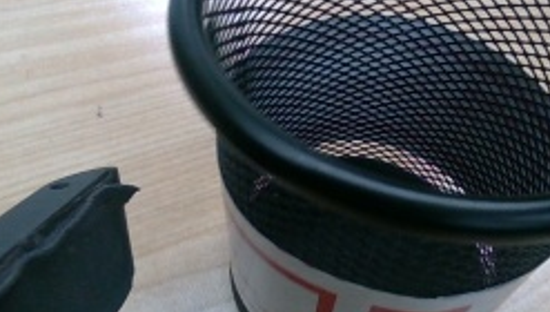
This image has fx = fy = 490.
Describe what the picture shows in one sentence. A black mesh pen holder with a white and red label stands on a light wood-grain surface, with a dark gripper finger at the lower left.
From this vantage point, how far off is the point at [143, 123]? Looks like 199 millimeters.
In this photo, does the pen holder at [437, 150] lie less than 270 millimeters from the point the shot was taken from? yes
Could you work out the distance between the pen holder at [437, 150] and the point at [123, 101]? roughly 127 millimeters
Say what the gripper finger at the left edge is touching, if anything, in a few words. Nothing that can be seen.
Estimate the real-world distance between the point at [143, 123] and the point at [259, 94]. roughly 74 millimeters
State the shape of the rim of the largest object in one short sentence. The rim is round.
